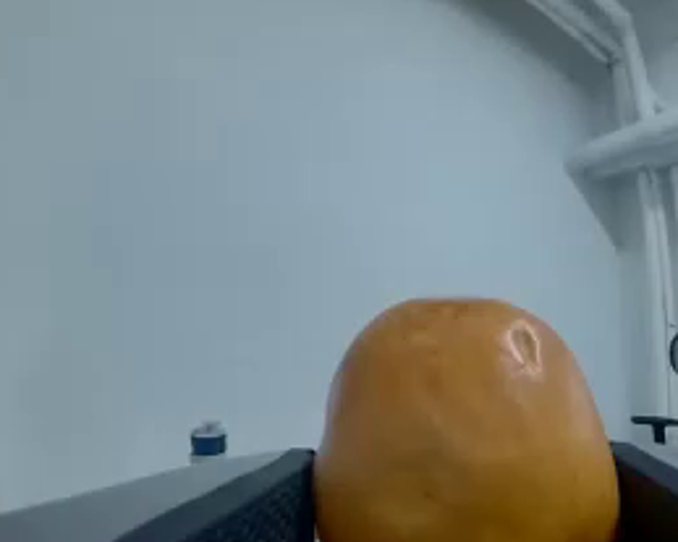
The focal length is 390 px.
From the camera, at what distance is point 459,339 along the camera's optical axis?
0.244 feet

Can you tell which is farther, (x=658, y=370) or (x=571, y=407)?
(x=658, y=370)

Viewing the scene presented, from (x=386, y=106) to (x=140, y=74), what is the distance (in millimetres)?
849

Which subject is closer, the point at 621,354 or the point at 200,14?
the point at 200,14

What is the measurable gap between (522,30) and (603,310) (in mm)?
1774

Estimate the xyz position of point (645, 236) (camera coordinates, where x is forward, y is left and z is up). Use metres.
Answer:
(1.761, -1.691, 0.182)

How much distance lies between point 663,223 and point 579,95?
1.045 meters

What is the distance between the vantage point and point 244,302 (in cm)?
116.6

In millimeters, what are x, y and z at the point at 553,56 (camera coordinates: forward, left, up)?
(2044, -1289, 1395)

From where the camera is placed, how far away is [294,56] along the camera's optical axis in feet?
4.339

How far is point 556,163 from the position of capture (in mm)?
1890

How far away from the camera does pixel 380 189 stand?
1399 mm

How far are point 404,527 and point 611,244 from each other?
257.7cm

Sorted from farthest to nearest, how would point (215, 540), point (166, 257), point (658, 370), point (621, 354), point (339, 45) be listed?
point (621, 354) > point (658, 370) > point (339, 45) > point (166, 257) > point (215, 540)

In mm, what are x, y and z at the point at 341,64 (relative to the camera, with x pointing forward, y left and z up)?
(1398, 22, 767)

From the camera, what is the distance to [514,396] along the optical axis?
64 mm

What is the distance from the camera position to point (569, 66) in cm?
211.3

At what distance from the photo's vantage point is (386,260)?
1.374 m

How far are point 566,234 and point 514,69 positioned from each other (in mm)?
969

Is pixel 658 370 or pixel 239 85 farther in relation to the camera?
pixel 658 370

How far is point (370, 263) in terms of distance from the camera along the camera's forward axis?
1.346m

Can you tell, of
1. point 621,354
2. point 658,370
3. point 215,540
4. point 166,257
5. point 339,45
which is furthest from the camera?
point 621,354

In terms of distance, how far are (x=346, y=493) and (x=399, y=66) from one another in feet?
5.583
